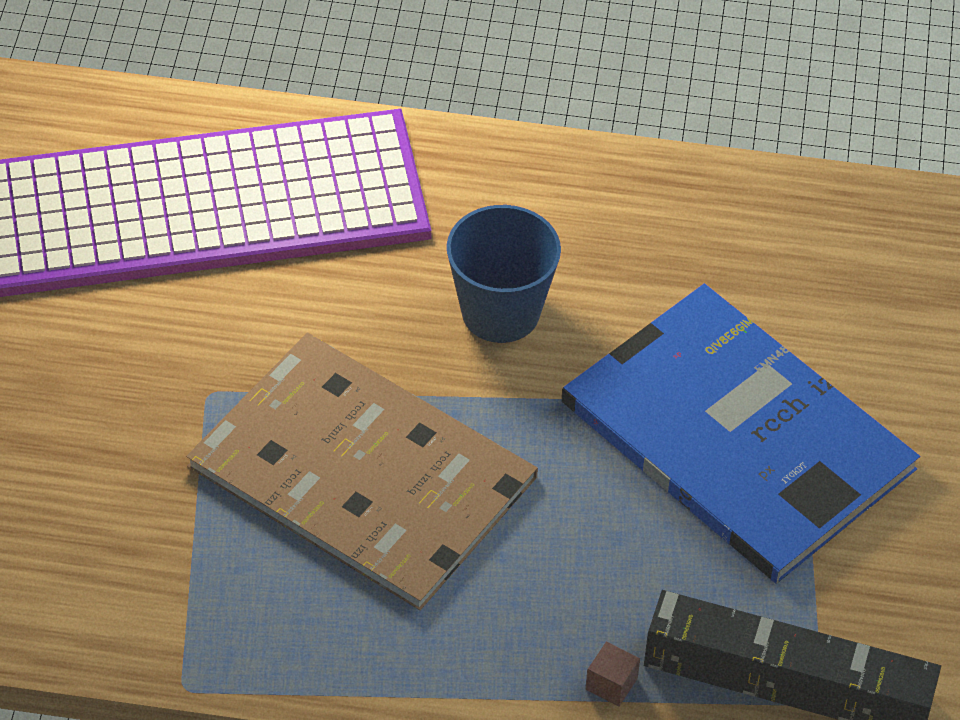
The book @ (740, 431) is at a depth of 2.14m.
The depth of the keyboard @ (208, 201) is 2.26m.
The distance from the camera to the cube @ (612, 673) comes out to 2.00m.
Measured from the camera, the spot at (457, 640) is 2.04m away.
